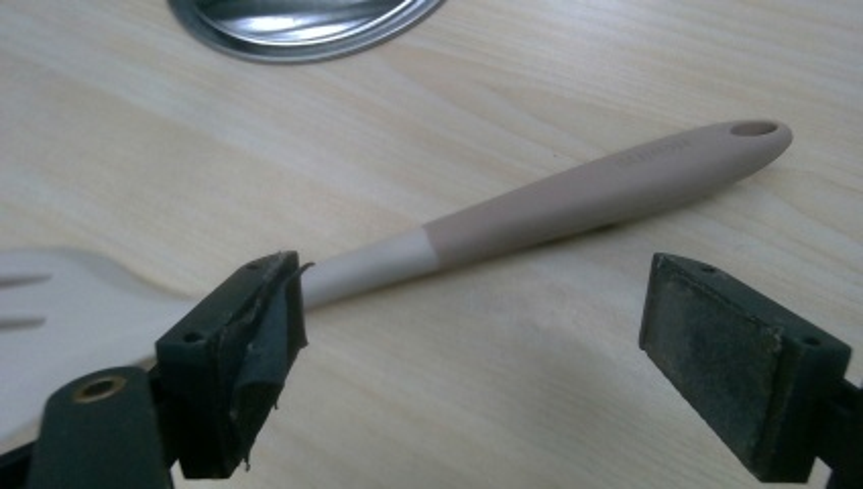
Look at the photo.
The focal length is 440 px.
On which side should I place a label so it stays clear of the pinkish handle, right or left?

Left

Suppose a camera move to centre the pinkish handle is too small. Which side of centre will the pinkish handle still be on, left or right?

Right

